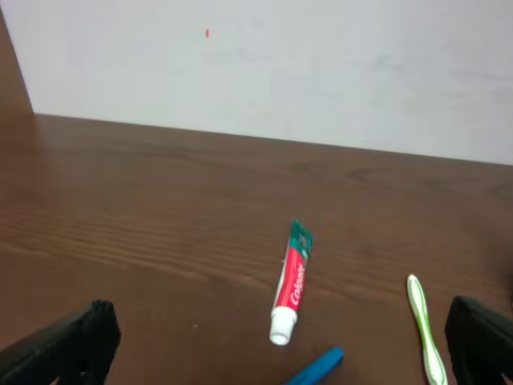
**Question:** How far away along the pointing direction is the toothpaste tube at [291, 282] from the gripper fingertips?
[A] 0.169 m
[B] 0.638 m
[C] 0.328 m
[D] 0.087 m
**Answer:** [A] 0.169 m

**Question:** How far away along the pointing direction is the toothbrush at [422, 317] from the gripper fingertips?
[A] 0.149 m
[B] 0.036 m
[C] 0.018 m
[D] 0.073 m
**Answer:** [A] 0.149 m

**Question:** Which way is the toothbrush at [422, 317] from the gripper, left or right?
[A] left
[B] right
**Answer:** [B] right

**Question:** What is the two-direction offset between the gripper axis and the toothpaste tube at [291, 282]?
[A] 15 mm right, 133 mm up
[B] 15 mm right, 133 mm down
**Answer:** [B] 15 mm right, 133 mm down

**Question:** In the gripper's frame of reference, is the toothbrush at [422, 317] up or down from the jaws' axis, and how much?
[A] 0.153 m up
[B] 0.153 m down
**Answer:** [B] 0.153 m down

